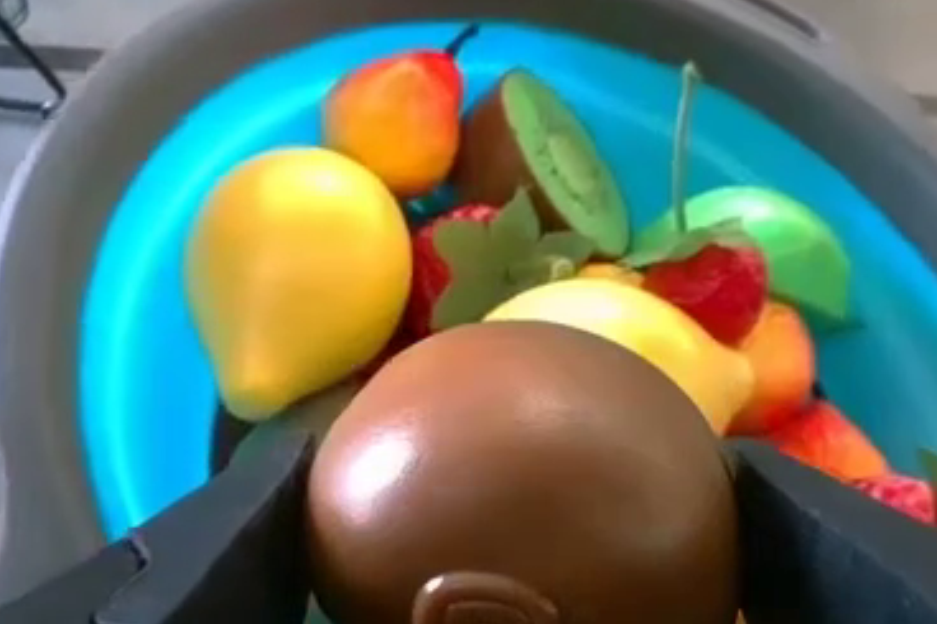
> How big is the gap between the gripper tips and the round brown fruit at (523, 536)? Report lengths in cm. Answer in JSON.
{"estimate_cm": 2.8}
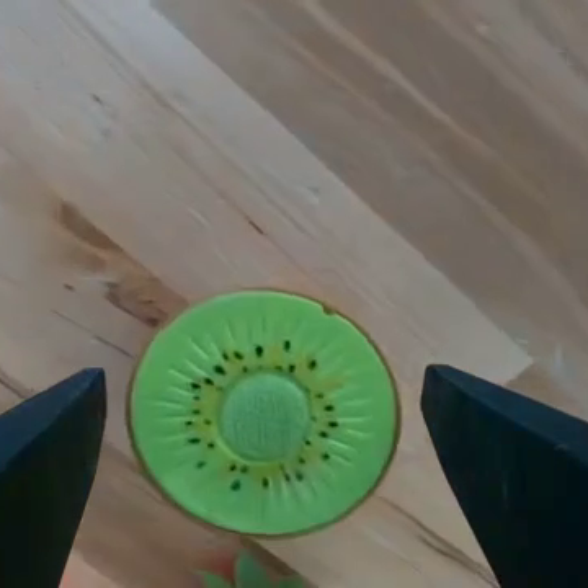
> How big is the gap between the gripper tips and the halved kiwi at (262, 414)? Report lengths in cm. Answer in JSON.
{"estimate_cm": 1.3}
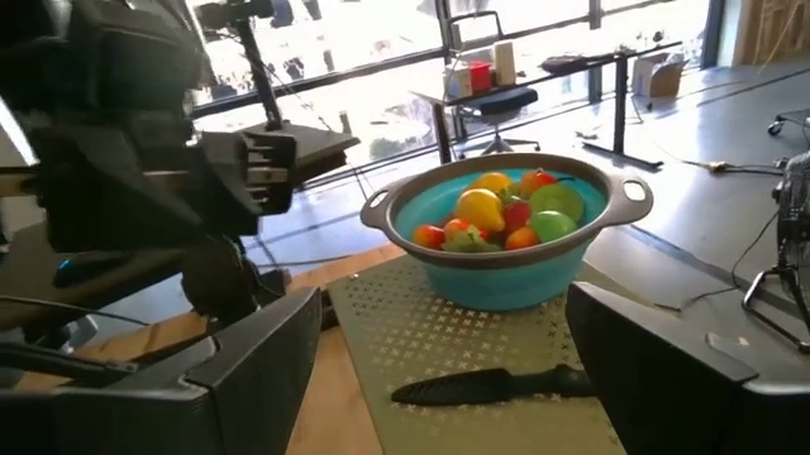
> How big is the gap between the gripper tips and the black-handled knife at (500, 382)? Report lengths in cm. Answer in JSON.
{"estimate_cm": 19.5}
